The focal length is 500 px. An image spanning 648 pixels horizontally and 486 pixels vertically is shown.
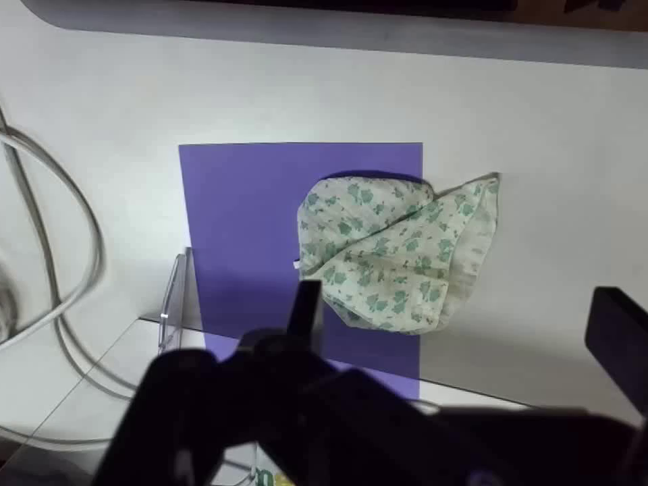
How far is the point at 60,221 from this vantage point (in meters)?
0.58

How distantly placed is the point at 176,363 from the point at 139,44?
0.48 meters

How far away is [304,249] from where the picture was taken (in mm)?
506

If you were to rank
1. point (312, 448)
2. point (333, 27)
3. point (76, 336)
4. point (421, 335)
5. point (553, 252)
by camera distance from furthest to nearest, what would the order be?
point (76, 336), point (421, 335), point (553, 252), point (333, 27), point (312, 448)

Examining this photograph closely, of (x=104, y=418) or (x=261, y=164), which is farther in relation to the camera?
(x=104, y=418)

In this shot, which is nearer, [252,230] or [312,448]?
[312,448]

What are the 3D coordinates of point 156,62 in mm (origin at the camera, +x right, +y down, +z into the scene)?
(-166, -180, 511)

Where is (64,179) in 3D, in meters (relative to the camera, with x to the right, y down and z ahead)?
(-0.278, -0.068, 0.560)

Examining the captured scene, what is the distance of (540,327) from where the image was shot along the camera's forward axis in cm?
56.3

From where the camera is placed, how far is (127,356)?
0.62 metres

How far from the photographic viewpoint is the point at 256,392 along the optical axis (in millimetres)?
114

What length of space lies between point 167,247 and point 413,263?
27.8 cm

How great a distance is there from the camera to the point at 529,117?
489 mm

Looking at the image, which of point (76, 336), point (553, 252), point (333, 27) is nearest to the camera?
point (333, 27)

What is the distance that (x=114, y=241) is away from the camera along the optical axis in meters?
0.58

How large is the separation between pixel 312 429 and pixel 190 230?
49.6 centimetres

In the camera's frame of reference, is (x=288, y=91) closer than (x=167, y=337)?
Yes

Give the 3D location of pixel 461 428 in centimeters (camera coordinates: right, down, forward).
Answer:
(2.3, 3.1, 8.1)

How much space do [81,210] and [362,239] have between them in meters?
0.32

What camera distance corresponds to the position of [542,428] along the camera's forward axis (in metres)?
0.09

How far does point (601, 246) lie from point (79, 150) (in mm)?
576

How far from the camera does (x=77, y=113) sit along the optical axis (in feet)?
1.76

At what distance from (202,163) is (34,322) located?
0.964ft
